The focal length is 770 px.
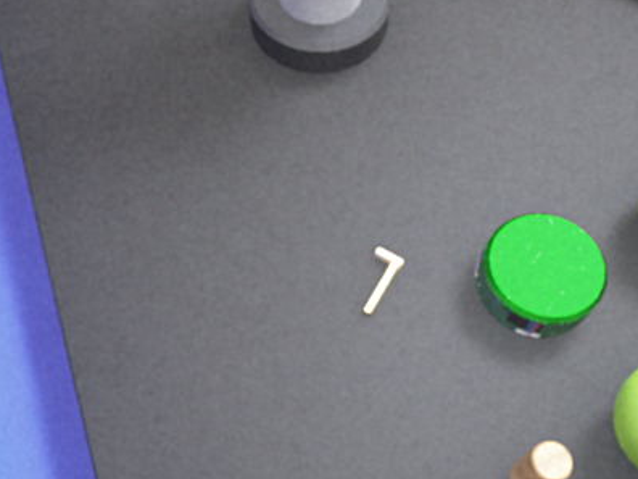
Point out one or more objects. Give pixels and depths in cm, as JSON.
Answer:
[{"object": "cylinder", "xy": [540, 468], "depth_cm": 45.3}, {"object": "can", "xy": [540, 274], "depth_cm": 53.4}, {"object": "hex key", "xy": [382, 281], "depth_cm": 55.9}]

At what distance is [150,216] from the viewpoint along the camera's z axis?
1.923 feet

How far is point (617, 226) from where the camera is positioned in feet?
1.95

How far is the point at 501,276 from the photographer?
0.53 metres

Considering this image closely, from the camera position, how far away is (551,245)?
0.55m

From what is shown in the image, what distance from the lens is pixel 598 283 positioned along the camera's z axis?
53.3cm

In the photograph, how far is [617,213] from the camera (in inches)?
23.58

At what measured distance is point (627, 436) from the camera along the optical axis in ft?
1.56

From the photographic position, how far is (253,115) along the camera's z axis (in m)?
0.63
